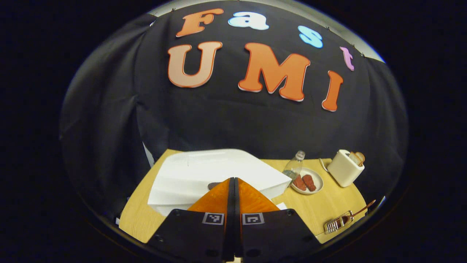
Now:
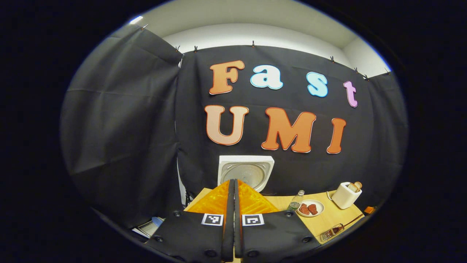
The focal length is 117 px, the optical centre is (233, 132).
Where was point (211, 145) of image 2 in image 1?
[175, 92]
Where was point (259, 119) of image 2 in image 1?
[237, 55]
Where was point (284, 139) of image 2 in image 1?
[270, 79]
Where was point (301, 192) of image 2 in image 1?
[300, 154]
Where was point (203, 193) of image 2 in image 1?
[167, 155]
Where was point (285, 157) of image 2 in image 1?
[270, 104]
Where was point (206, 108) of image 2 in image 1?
[170, 50]
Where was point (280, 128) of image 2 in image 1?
[263, 65]
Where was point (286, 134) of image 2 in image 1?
[272, 73]
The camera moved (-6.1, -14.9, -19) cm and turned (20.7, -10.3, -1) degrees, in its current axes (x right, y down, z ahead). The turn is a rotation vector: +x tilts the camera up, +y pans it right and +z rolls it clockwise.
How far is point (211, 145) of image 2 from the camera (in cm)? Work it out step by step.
In image 1: (175, 92)
Lens distortion: too large to triangulate
Depth ~ 89.1 cm
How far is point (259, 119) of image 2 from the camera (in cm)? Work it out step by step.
In image 1: (237, 55)
Lens distortion: too large to triangulate
Depth ~ 76.1 cm
